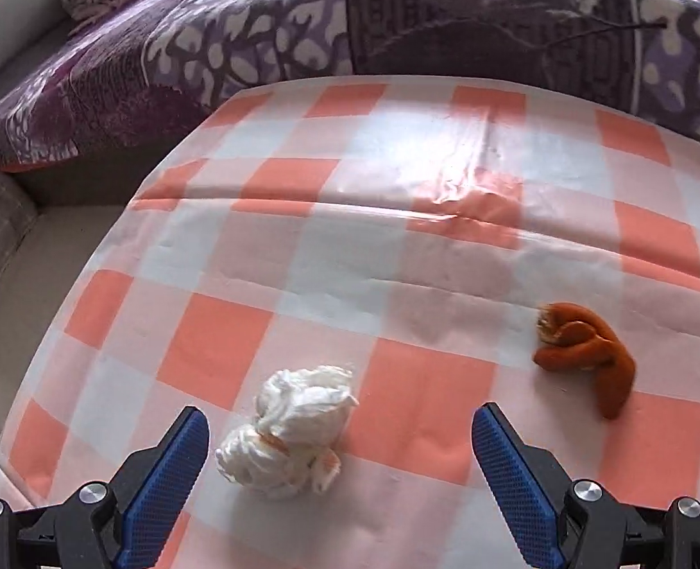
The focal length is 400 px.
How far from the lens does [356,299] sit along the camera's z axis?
7.68 inches

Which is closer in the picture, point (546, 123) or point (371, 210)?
point (371, 210)

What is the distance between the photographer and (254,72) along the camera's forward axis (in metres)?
0.382

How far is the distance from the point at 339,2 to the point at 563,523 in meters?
0.400

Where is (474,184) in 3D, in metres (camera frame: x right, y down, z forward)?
(0.069, -0.056, 0.209)

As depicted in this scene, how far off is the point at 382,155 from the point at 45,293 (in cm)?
87.6

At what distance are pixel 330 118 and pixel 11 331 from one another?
3.040 ft

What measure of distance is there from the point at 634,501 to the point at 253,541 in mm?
167

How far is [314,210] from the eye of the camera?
0.224 metres

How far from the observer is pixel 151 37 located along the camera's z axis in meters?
0.399

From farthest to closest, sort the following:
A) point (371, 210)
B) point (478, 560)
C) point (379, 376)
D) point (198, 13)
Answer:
point (198, 13), point (371, 210), point (379, 376), point (478, 560)

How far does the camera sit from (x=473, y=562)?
0.122m

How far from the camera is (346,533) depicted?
0.457 ft

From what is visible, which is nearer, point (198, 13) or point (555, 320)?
point (555, 320)

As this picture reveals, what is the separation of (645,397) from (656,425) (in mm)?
14

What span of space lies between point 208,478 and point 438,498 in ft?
0.348

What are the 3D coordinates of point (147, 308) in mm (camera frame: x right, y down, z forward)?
(-126, 14, 225)

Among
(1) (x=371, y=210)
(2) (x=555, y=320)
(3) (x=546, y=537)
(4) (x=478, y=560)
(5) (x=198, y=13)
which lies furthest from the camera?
(5) (x=198, y=13)

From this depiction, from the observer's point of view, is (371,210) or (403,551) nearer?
(403,551)

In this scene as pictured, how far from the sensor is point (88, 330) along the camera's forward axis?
23.0 cm

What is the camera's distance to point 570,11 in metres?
0.233

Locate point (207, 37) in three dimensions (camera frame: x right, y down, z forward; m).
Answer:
(-0.159, -0.284, 0.366)

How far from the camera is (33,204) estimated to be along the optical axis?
907 mm
